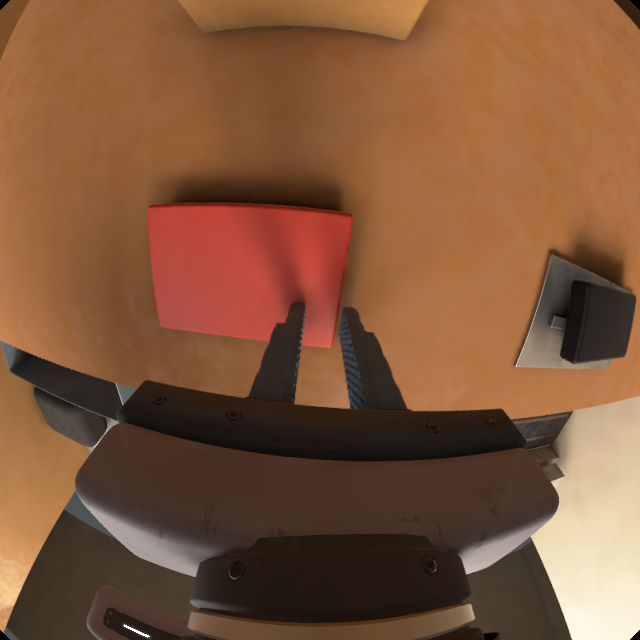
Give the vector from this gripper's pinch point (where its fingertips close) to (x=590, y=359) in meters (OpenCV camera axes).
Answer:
(0.303, 0.045, -0.018)

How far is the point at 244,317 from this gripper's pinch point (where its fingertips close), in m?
0.06

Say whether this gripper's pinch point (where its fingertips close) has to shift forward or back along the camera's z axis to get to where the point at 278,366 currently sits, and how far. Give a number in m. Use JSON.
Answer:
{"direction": "back", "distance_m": 0.093}

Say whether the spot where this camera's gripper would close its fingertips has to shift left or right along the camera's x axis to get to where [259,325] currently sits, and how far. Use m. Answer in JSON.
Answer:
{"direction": "left", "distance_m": 0.051}

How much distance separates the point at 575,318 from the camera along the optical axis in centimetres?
19.3

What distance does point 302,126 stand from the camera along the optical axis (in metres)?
0.17

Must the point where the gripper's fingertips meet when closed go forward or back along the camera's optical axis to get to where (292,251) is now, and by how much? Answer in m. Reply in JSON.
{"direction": "back", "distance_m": 0.023}

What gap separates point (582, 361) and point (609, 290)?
9.0 cm

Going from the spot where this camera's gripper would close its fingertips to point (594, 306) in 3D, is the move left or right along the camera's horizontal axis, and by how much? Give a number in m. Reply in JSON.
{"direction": "right", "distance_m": 0.287}

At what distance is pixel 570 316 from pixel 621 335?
0.12 metres

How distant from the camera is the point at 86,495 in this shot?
1.34 inches

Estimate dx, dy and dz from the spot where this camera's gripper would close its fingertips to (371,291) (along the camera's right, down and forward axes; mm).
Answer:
(40, -23, 9)

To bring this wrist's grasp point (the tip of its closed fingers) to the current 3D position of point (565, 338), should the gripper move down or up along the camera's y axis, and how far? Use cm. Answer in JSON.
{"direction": "down", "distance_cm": 2.1}

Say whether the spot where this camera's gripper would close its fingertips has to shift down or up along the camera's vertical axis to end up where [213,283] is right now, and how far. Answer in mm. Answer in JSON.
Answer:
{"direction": "up", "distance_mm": 28}

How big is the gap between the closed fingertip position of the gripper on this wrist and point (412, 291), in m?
0.08

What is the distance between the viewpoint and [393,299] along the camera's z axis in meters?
0.22

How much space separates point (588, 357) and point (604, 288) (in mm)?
79

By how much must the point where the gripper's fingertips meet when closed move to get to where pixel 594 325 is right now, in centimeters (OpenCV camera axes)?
(29.4, 0.7, -2.7)

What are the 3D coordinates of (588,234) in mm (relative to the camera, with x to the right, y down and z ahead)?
(310, -99, 187)

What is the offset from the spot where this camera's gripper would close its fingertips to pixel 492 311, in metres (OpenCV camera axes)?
(0.165, -0.007, 0.015)
